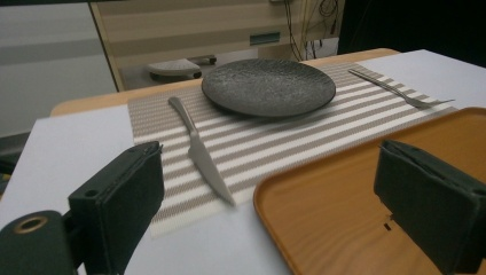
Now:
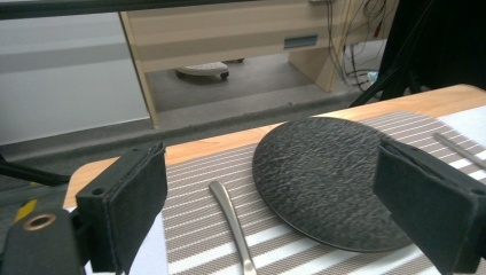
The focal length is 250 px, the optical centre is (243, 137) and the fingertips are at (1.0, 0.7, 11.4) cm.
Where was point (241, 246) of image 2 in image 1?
[189, 126]
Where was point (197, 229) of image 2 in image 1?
[157, 122]
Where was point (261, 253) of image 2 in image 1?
[205, 130]
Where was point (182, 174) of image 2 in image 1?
[147, 101]
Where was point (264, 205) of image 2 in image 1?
[211, 108]
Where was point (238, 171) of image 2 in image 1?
[193, 93]
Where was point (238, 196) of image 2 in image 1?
[192, 105]
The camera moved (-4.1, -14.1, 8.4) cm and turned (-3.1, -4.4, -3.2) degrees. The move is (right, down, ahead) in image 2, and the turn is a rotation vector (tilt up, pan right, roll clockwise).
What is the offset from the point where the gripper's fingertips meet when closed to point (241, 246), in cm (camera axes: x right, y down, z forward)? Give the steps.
Same point in image 1: (189, 126)
Lens distortion: small
With the camera's turn undone = (189, 126) rotated by (3.1, 4.4, 3.2) degrees = (210, 110)
Disparity in y = 110 − 246 = -136 px
Pixels from centre = 110 − 137 = -27 px
Depth = (focal length × move down − pixels from centre × move ahead) ÷ disparity = (250 × (-14.1) − (-27) × 8.4) ÷ (-136) = (-3525 − (-226.8)) ÷ (-136) = -3298.2 ÷ (-136) = 24.3 cm
Right of the camera ≈ -0.3 cm
Down from the camera ≈ 10.7 cm
Offset = (right, down, depth) − fingertips = (-0.3, 10.7, 24.3) − (1.0, 0.7, 11.4) = (-1.3, 10.0, 12.9) cm
Would closing now pinch that exact spot? no
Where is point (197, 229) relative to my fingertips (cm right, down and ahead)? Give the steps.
Same point in image 1: (157, 122)
Lens distortion: small
With the camera's turn undone = (157, 122) rotated by (3.1, 4.4, 3.2) degrees = (179, 105)
Disparity in y = 105 − 229 = -124 px
Pixels from centre = 105 − 137 = -32 px
Depth = (focal length × move down − pixels from centre × move ahead) ÷ disparity = (250 × (-14.1) − (-32) × 8.4) ÷ (-124) = (-3525 − (-268.8)) ÷ (-124) = -3256.2 ÷ (-124) = 26.3 cm
Right of the camera ≈ -4.9 cm
Down from the camera ≈ 9.8 cm
Offset = (right, down, depth) − fingertips = (-4.9, 9.8, 26.3) − (1.0, 0.7, 11.4) = (-5.9, 9.1, 14.9) cm
Would closing now pinch that exact spot? no
